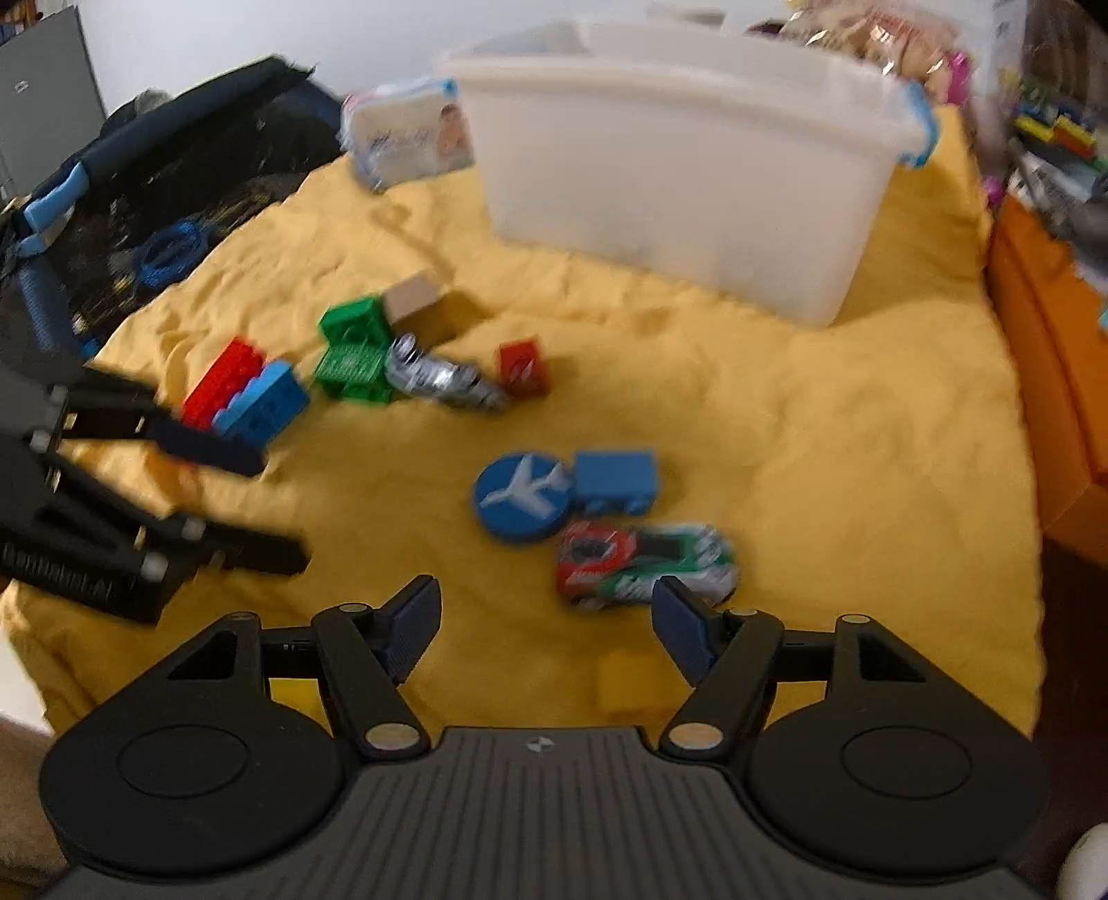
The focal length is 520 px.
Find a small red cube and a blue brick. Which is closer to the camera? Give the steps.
Small red cube: at (525, 376), depth ≈ 22.7 cm
Blue brick: at (613, 482), depth ≈ 19.2 cm
Compare the depths: 19.2 < 22.7
Closer to the camera: blue brick
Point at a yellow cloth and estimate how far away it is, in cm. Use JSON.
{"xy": [859, 454], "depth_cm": 20.3}
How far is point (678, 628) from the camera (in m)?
0.105
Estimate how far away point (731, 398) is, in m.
0.229
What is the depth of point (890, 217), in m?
0.316
